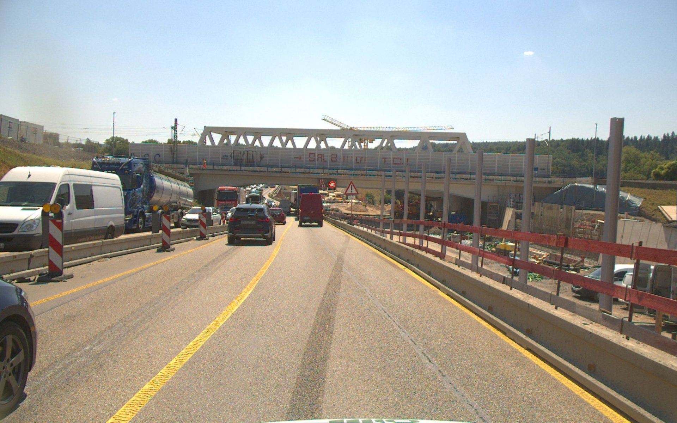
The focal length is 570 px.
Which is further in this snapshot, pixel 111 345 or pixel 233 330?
pixel 233 330

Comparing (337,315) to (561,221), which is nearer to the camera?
(337,315)

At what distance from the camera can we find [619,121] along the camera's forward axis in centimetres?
1368

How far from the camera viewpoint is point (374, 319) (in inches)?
313

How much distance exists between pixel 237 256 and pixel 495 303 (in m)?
11.4

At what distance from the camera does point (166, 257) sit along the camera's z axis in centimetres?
1690

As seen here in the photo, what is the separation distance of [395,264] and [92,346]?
1039 cm

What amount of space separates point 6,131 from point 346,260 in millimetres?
60990

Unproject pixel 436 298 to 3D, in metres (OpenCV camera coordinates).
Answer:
(1.61, 1.49, 9.88)

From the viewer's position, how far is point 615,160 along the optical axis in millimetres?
13626

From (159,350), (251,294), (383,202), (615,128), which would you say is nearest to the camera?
(159,350)

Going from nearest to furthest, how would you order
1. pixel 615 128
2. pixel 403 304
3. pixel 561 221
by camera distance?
pixel 403 304 < pixel 615 128 < pixel 561 221

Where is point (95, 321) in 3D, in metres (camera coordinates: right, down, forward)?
(-3.34, 1.45, 7.65)

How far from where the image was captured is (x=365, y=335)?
6.87m

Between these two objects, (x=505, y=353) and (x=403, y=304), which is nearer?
(x=505, y=353)

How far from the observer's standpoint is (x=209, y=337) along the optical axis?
6721 mm

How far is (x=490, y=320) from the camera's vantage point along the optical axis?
26.1 ft

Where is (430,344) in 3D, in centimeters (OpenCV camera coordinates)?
(100, 150, 658)

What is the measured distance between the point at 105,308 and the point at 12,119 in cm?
6743

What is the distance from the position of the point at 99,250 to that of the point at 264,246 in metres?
7.38

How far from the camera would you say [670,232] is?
43737 millimetres

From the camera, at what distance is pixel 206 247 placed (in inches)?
845

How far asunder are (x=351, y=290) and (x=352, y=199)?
31.8 metres
